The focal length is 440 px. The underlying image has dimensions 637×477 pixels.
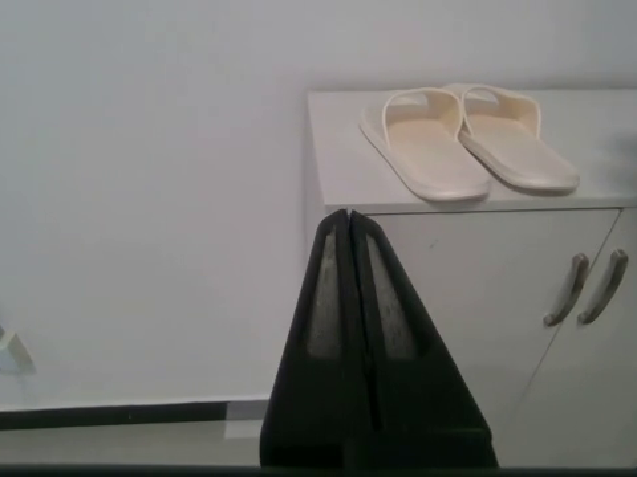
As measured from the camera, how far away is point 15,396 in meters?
0.742

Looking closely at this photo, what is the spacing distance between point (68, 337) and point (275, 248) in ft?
1.211

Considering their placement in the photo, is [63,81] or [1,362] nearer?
[63,81]

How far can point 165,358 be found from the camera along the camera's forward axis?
0.720 metres

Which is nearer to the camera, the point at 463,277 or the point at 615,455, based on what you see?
the point at 463,277

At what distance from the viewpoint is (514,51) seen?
0.500 meters

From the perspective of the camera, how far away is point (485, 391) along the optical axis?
1.484 ft

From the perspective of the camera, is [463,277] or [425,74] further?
[425,74]

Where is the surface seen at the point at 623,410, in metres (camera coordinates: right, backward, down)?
(0.358, -0.503, 0.202)

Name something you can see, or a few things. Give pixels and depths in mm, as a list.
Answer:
- handles (573, 285): 357 mm

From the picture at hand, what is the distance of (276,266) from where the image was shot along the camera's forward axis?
62.7 centimetres

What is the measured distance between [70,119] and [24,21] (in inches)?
4.00

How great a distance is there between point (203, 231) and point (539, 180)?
1.372ft

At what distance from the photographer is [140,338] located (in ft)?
2.255

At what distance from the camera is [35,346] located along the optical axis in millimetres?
676

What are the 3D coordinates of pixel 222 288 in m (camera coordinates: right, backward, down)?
(-0.145, -0.643, 0.074)

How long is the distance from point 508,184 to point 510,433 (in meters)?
0.354

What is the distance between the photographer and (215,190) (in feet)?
1.802
